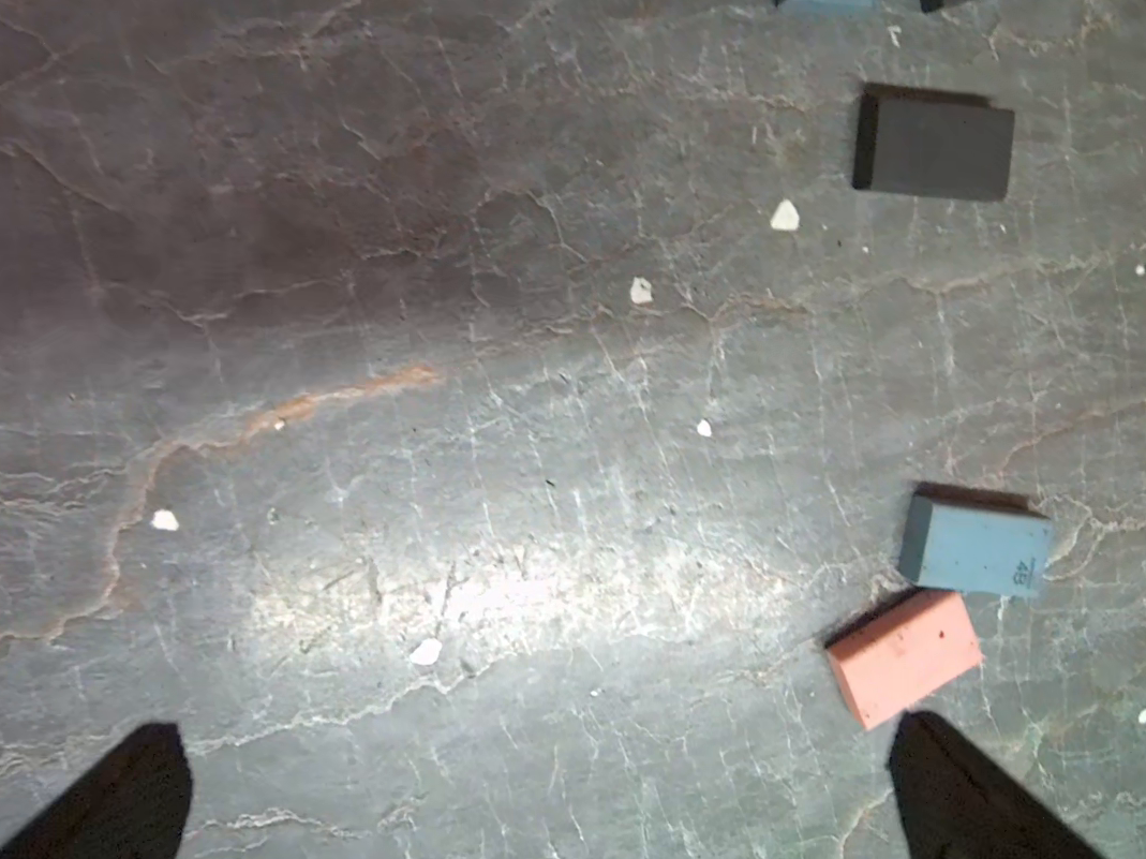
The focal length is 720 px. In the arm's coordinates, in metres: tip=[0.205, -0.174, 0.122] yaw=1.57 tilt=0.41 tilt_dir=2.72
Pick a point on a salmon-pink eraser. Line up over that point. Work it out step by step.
Salmon-pink eraser: at (913, 647)
Spot straight below the gripper: (469, 494)
Error right in the picture ~ 0.137 m
Error up in the picture ~ -0.051 m
Picture right, in the arm's axes = (cos(yaw), sin(yaw)) = (cos(1.57), sin(1.57)) = (0.001, 1.000)
Picture up, in the arm's axes = (-sin(yaw), cos(yaw)) = (-1.000, 0.001)
Move = error right * picture right + error up * picture up = 0.137 * (0.001, 1.000) + (-0.051) * (-1.000, 0.001) = (0.051, 0.137) m
Target = tip + move = (0.205, -0.174) + (0.051, 0.137) = (0.256, -0.037) m
Distance to move = sqrt(0.051**2 + 0.137**2) = 0.146 m
Already lined up (within 0.02 m)? 0.146 >= 0.02, so no
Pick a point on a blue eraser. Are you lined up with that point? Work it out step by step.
Blue eraser: at (970, 544)
Spot straight below the gripper: (469, 494)
Error right in the picture ~ 0.155 m
Error up in the picture ~ -0.021 m
Picture right, in the arm's axes = (cos(yaw), sin(yaw)) = (cos(1.57), sin(1.57)) = (0.001, 1.000)
Picture up, in the arm's axes = (-sin(yaw), cos(yaw)) = (-1.000, 0.001)
Move = error right * picture right + error up * picture up = 0.155 * (0.001, 1.000) + (-0.021) * (-1.000, 0.001) = (0.021, 0.155) m
Target = tip + move = (0.205, -0.174) + (0.021, 0.155) = (0.226, -0.019) m
Distance to move = sqrt(0.021**2 + 0.155**2) = 0.156 m
Lined up (within 0.02 m)? 0.156 >= 0.02, so no
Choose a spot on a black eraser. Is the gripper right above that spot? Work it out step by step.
Black eraser: at (935, 137)
Spot straight below the gripper: (469, 494)
Error right in the picture ~ 0.135 m
Error up in the picture ~ 0.094 m
Picture right, in the arm's axes = (cos(yaw), sin(yaw)) = (cos(1.57), sin(1.57)) = (0.001, 1.000)
Picture up, in the arm's axes = (-sin(yaw), cos(yaw)) = (-1.000, 0.001)
Move = error right * picture right + error up * picture up = 0.135 * (0.001, 1.000) + 0.094 * (-1.000, 0.001) = (-0.094, 0.135) m
Target = tip + move = (0.205, -0.174) + (-0.094, 0.135) = (0.111, -0.039) m
Distance to move = sqrt((-0.094)**2 + 0.135**2) = 0.165 m
Lined up (within 0.02 m)? 0.165 >= 0.02, so no
